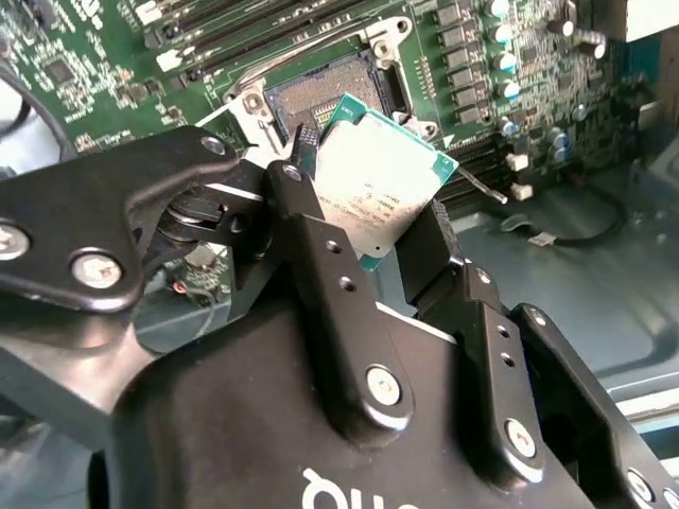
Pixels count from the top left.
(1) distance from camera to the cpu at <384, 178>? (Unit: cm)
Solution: 14.5
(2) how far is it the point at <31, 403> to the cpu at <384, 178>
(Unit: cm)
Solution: 11.5
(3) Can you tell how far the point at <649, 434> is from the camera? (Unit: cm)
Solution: 15.1
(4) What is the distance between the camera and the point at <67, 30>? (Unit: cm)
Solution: 20.1
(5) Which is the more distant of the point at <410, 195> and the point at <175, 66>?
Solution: point at <175, 66>
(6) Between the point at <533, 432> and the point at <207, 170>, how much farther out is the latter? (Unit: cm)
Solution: 2.3
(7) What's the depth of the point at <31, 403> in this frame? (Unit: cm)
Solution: 6.1
